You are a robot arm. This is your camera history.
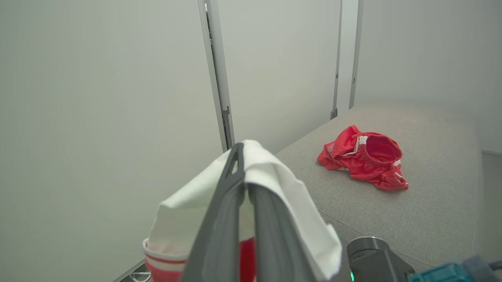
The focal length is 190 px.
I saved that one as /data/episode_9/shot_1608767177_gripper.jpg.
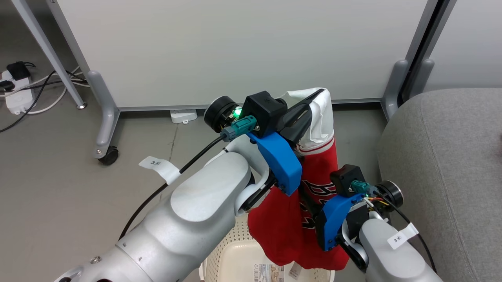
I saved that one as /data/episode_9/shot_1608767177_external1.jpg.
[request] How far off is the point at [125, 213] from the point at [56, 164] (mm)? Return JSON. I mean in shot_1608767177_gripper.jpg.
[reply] {"estimate_mm": 239}
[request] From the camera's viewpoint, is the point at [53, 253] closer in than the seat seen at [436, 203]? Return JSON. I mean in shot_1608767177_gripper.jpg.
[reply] {"estimate": false}
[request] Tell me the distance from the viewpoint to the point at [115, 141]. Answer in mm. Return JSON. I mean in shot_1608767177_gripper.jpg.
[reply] {"estimate_mm": 524}
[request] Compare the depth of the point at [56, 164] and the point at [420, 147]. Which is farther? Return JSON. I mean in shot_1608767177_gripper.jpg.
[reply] {"estimate": "point at [420, 147]"}
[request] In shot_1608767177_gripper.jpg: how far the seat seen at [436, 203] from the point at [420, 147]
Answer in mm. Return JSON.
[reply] {"estimate_mm": 266}
